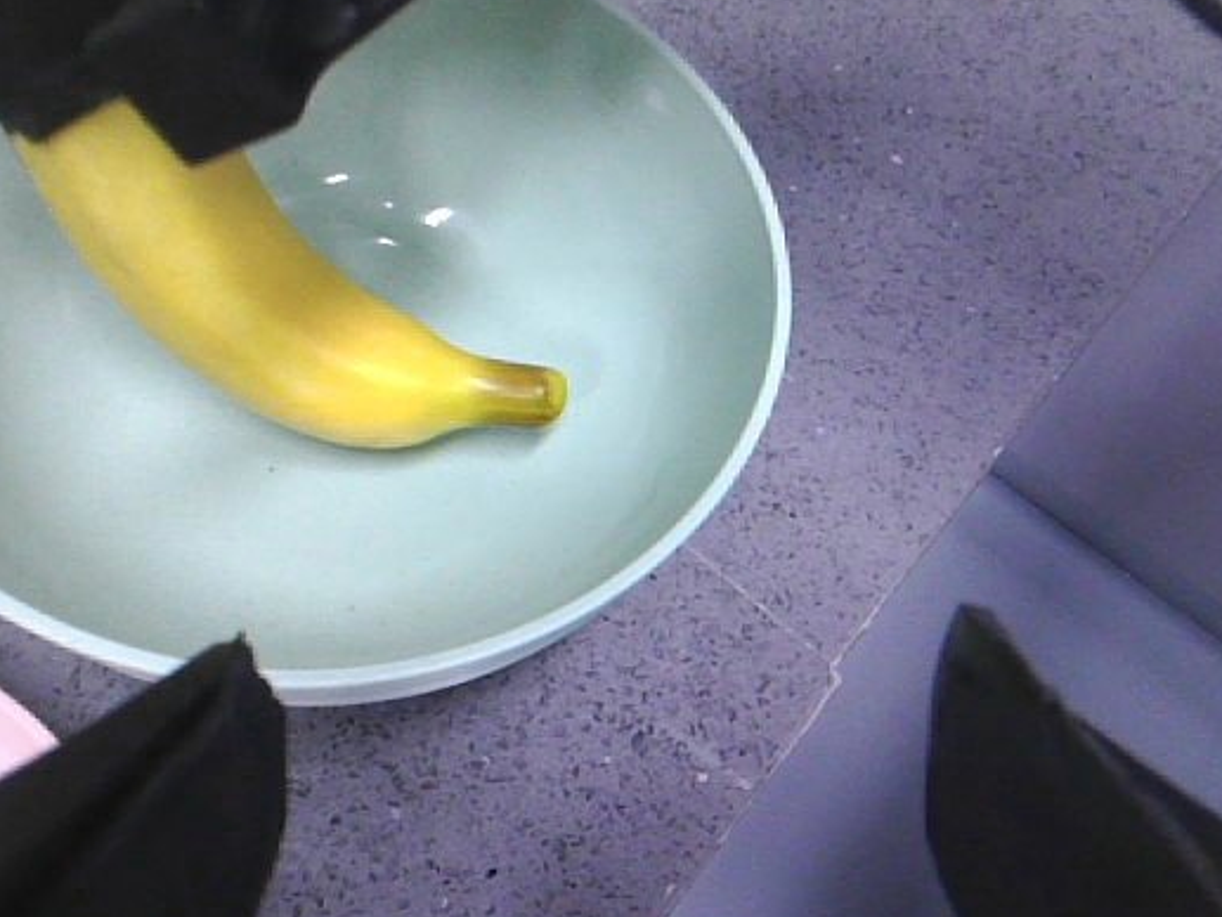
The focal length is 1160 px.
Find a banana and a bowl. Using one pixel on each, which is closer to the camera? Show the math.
Banana: at (195, 246), depth ≈ 25.6 cm
Bowl: at (514, 164), depth ≈ 31.9 cm
Comparison: 25.6 < 31.9
Closer to the camera: banana
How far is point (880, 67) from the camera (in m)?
0.44
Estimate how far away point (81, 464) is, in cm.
27.9
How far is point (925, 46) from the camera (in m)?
0.45
